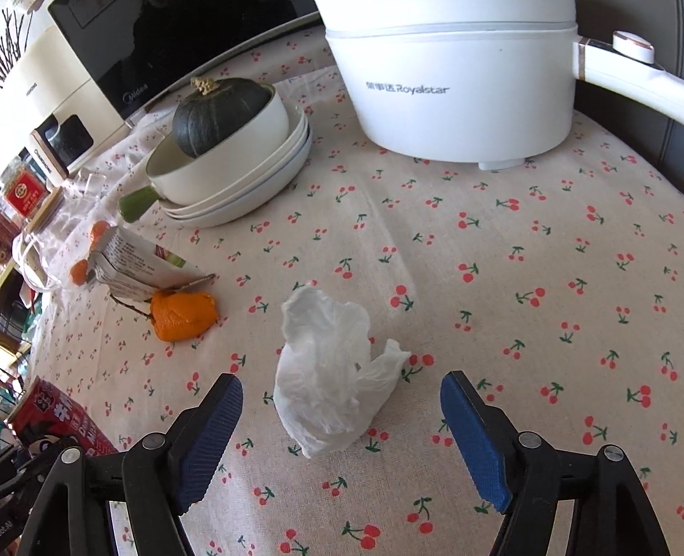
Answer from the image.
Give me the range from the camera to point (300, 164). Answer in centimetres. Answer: About 26.6 centimeters.
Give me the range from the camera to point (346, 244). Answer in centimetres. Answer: About 21.4 centimeters.
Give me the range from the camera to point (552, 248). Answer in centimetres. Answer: About 16.4 centimeters.
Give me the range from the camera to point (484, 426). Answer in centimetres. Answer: About 7.7 centimeters.
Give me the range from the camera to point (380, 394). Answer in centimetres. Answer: About 13.8 centimeters.
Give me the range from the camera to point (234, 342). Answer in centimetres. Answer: About 19.9 centimeters.
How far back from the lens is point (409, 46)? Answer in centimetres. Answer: About 15.2 centimeters.
